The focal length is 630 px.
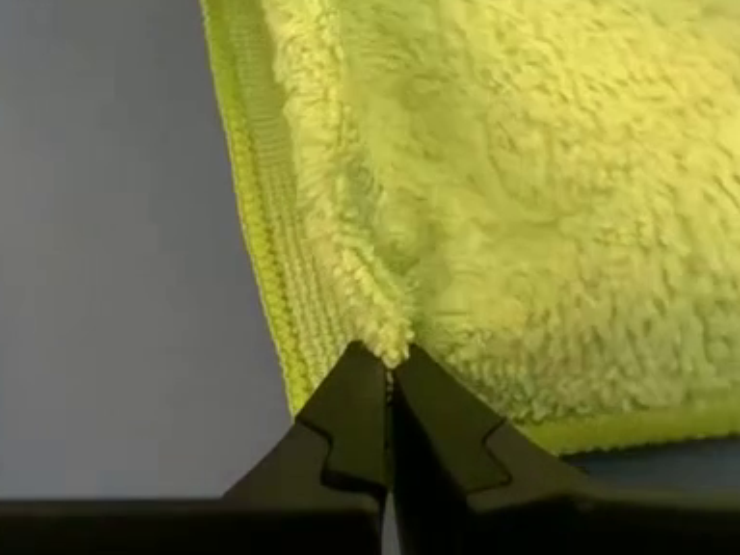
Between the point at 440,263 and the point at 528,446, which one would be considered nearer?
the point at 528,446

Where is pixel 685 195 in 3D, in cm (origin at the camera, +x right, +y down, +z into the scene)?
(4.7, -1.2, 9.7)

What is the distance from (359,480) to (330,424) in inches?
0.49

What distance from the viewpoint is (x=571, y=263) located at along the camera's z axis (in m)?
0.099

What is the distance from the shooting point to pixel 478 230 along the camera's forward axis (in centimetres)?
10.5

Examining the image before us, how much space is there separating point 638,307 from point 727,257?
0.53 inches

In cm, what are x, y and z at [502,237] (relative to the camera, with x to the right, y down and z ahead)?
(2.1, -0.7, 10.4)

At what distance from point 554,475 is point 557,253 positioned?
44mm

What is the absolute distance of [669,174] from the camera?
0.099 meters

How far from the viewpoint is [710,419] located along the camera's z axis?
3.84 inches

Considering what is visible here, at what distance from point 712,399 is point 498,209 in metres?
0.043

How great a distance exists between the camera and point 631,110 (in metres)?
0.104

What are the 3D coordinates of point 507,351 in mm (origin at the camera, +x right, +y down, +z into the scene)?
(21, 11, 98)

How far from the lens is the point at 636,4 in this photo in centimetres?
10.8

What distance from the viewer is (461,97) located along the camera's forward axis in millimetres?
114

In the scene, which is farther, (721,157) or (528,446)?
(721,157)

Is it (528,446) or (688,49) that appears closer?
(528,446)

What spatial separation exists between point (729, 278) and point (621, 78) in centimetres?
3.7

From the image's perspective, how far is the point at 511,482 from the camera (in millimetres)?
62

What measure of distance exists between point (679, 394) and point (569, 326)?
0.74 inches

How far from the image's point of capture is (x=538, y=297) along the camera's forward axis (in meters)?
0.098
